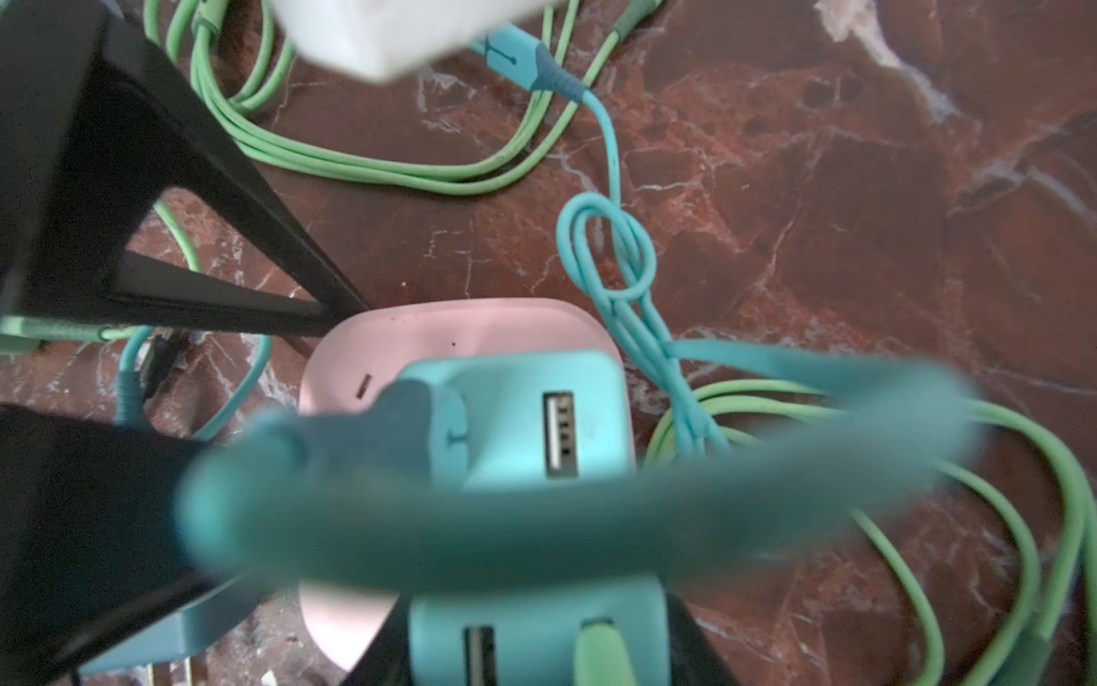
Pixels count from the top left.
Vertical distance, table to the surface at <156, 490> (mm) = 96
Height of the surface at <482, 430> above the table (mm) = 77
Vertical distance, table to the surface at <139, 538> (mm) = 99
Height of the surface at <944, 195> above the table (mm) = 0
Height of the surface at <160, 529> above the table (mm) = 97
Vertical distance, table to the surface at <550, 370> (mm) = 77
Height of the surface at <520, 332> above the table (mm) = 32
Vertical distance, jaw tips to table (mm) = 42
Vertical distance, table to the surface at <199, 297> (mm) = 43
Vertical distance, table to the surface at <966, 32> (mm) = 0
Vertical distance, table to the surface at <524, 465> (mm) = 77
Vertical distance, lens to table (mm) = 141
